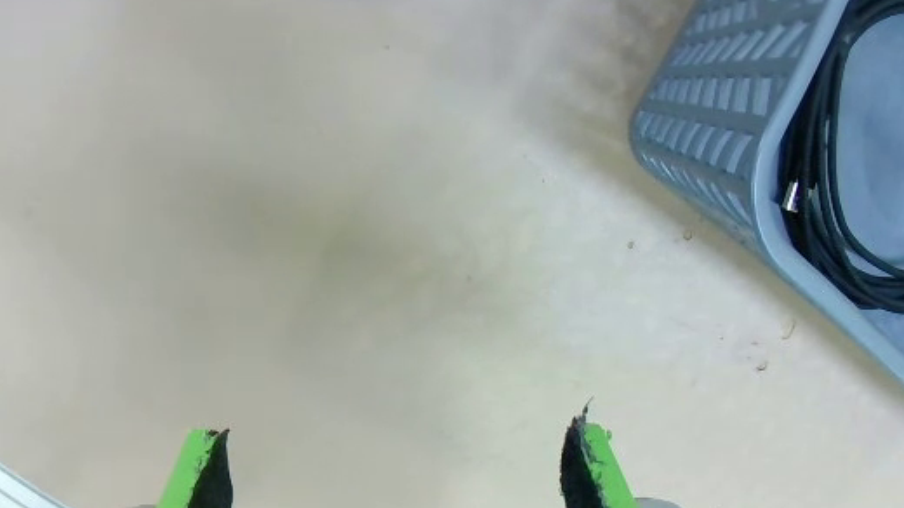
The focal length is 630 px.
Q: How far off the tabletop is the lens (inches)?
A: 9.8 inches.
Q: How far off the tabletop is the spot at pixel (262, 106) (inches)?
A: 0.0 inches.
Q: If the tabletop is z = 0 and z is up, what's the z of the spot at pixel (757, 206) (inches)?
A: 5.0 inches.
